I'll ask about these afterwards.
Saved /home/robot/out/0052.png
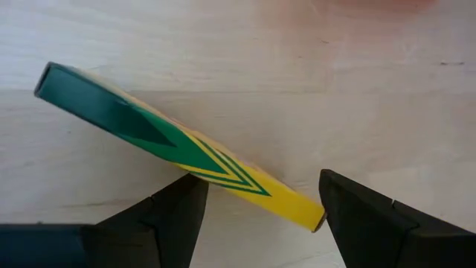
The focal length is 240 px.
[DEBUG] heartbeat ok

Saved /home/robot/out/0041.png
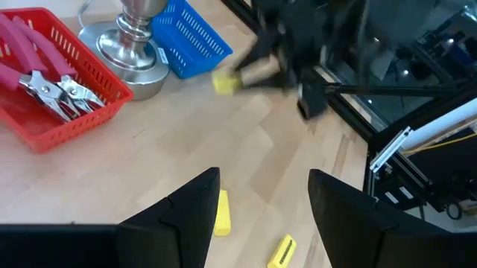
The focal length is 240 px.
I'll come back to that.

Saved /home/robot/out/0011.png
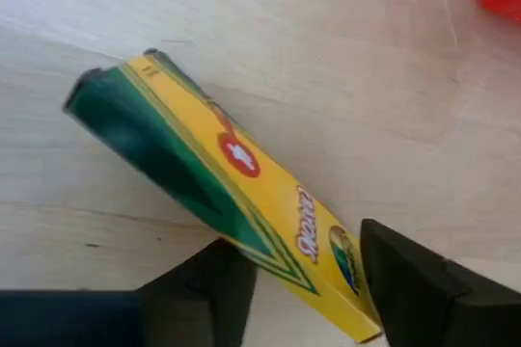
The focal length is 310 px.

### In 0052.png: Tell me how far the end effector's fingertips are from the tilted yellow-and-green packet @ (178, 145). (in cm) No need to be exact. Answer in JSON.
{"result_cm": 5}

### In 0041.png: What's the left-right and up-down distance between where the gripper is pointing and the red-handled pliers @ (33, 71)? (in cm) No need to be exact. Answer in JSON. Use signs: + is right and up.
{"right_cm": -23, "up_cm": 3}

